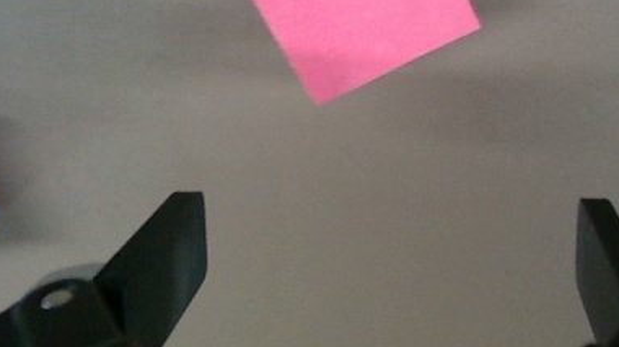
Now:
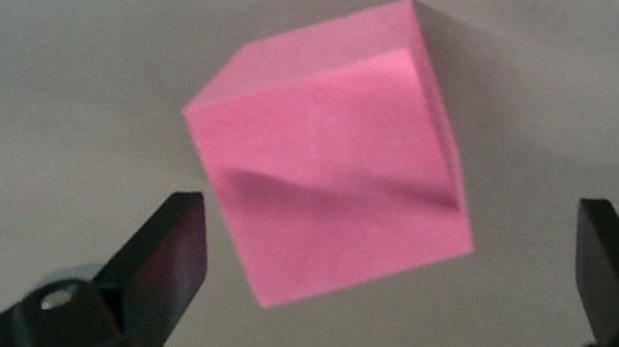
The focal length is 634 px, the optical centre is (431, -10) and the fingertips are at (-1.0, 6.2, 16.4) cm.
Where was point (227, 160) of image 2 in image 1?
out of view
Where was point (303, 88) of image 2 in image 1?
out of view
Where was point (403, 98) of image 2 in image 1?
out of view
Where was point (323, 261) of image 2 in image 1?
[358, 54]
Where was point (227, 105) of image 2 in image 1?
out of view
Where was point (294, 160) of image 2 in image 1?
out of view
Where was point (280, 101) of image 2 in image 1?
out of view
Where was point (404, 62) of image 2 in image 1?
out of view
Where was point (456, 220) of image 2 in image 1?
out of view
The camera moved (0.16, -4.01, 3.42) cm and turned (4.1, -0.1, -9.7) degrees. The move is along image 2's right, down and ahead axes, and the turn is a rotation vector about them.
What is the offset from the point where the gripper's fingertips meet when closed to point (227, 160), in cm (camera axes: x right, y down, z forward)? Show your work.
Match in image 1: out of view, so can't triangulate
Estimated depth ~ 15.7 cm
Right of the camera = (x - centre x) * depth / focal length = (227 - 431) * 15.7 / 634 = -5.1 cm
Down from the camera = (y - centre y) * depth / focal length = (160 - (-10)) * 15.7 / 634 = 4.2 cm
From the fingertips = (right, down, depth) - fingertips = (-5.1, 4.2, 15.7) - (-1.0, 6.2, 16.4) = (-4.1, -2.0, -0.7) cm
Between the fingers? no
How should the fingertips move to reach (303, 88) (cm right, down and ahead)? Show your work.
Match in image 1: out of view, so can't triangulate
Estimated depth ~ 15.6 cm
Right of the camera = (x - centre x) * depth / focal length = (303 - 431) * 15.6 / 634 = -3.1 cm
Down from the camera = (y - centre y) * depth / focal length = (88 - (-10)) * 15.6 / 634 = 2.4 cm
From the fingertips = (right, down, depth) - fingertips = (-3.1, 2.4, 15.6) - (-1.0, 6.2, 16.4) = (-2.1, -3.8, -0.8) cm
Between the fingers? no
